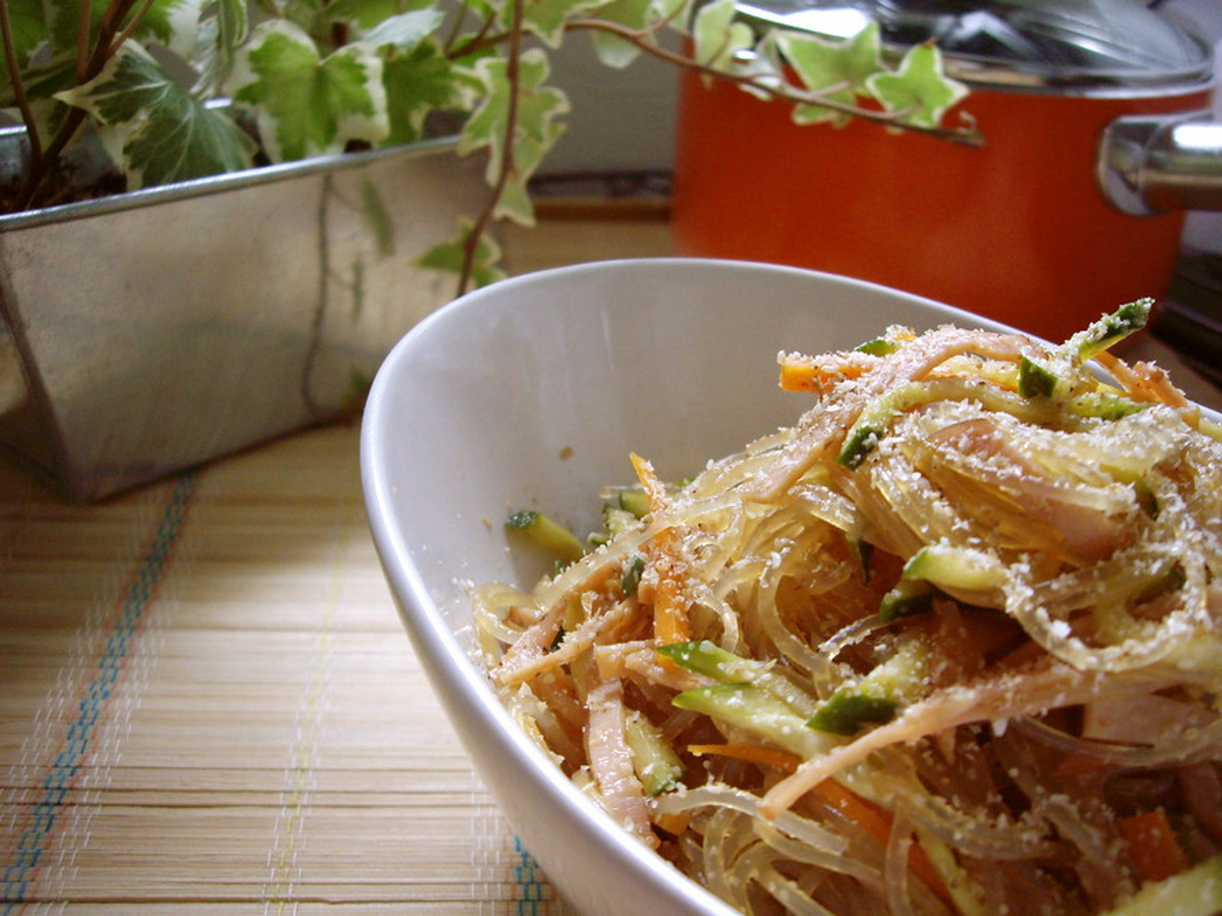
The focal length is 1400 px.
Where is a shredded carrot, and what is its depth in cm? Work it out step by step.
Pixel: (666, 566)
Edges: (644, 460), (674, 643)
Size in pixels = sqrt((674 - 644)^2 + (643 - 460)^2) = 185 px
True size: about 3.6 cm
Distance = focal length * true size / size in pixels = 1400 * 3.6 / 185 = 27.2 cm
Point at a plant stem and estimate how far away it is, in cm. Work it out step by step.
Pixel: (774, 89)
Edges: (569, 23), (979, 142)
Size in pixels = sqrt((979 - 569)^2 + (142 - 23)^2) = 427 px
True size: about 12.9 cm
Distance = focal length * true size / size in pixels = 1400 * 12.9 / 427 = 42.3 cm
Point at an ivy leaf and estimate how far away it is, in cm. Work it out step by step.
Pixel: (157, 123)
Edges: (85, 84), (248, 167)
Size in pixels = sqrt((248 - 85)^2 + (167 - 84)^2) = 183 px
True size: about 4.8 cm
Distance = focal length * true size / size in pixels = 1400 * 4.8 / 183 = 36.7 cm
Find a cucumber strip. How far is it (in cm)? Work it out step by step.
Pixel: (924, 395)
Edges: (845, 436), (1042, 403)
Size in pixels = sqrt((1042 - 845)^2 + (436 - 403)^2) = 200 px
True size: about 3.8 cm
Distance = focal length * true size / size in pixels = 1400 * 3.8 / 200 = 26.6 cm
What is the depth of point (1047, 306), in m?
0.433
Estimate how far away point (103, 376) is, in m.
0.371
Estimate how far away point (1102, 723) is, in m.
0.233
